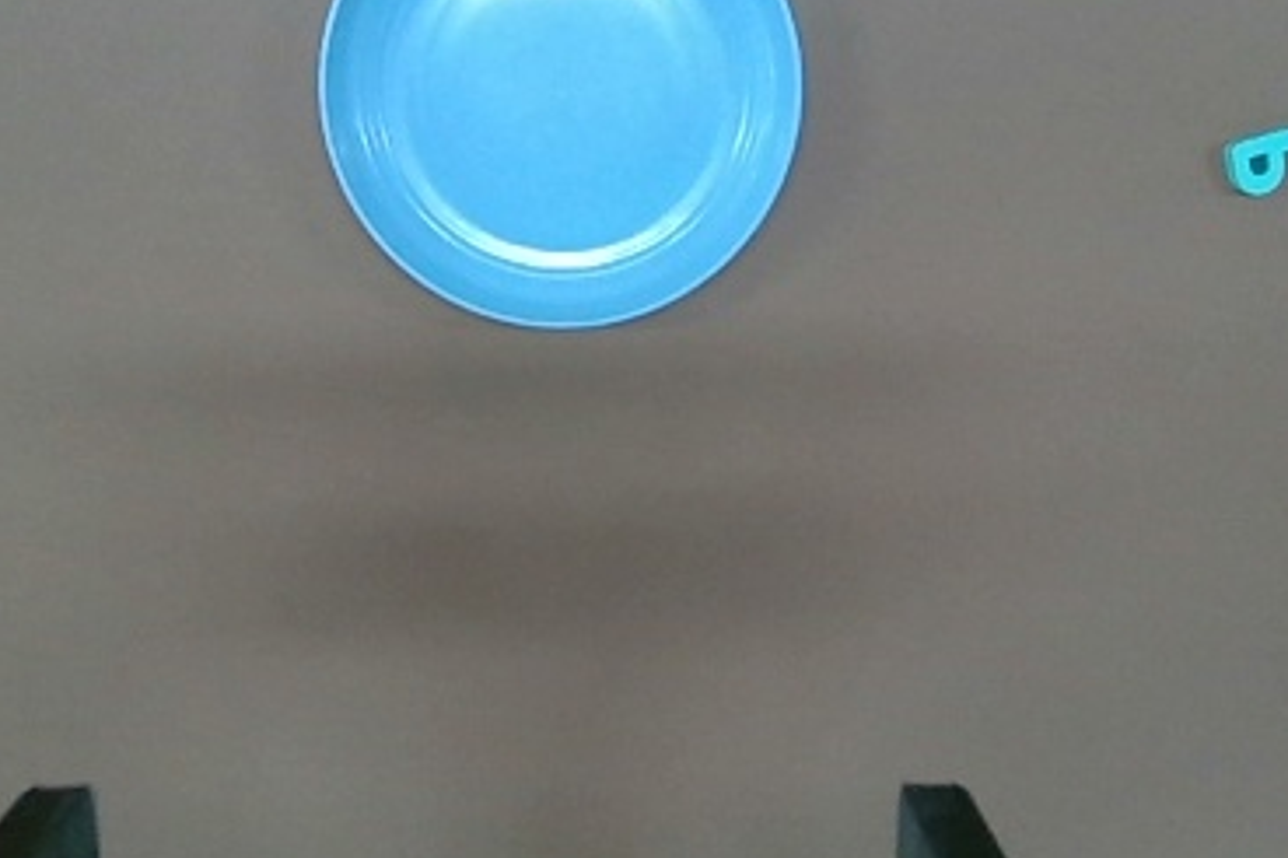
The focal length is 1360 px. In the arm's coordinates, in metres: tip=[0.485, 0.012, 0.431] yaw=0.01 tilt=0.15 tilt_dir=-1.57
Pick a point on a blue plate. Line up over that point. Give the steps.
Blue plate: at (558, 50)
Spot straight below the gripper: (563, 210)
Gap right in the picture: about 0.000 m
Gap up in the picture: about 0.067 m
Picture right, in the arm's axes = (cos(yaw), sin(yaw)) = (cos(0.01), sin(0.01)) = (1.000, 0.010)
Picture up, in the arm's axes = (-sin(yaw), cos(yaw)) = (-0.010, 1.000)
Move = gap right * picture right + gap up * picture up = 0.000 * (1.000, 0.010) + 0.067 * (-0.010, 1.000) = (-0.001, 0.067) m
Goal = tip + move = (0.485, 0.012) + (-0.001, 0.067) = (0.484, 0.079) m
Distance to move = sqrt((-0.001)^2 + 0.067^2) = 0.067 m
Lined up to begin with (within 0.02 m)? 0.067 >= 0.02, so no
